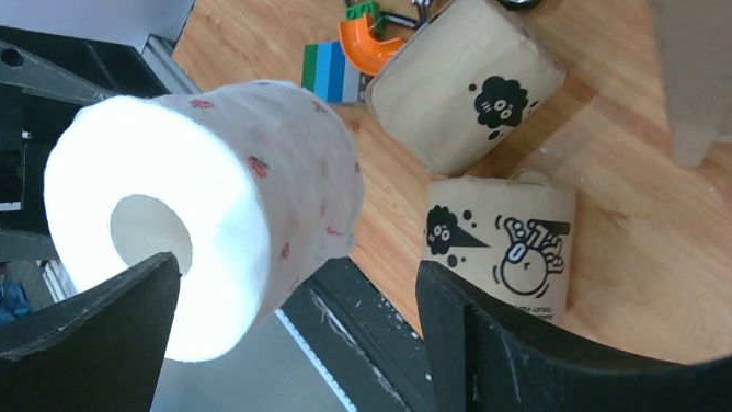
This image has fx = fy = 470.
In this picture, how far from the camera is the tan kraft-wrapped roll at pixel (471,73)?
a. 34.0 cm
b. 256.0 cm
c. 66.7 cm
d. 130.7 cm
a. 34.0 cm
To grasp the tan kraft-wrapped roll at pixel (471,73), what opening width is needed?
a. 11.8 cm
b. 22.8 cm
a. 11.8 cm
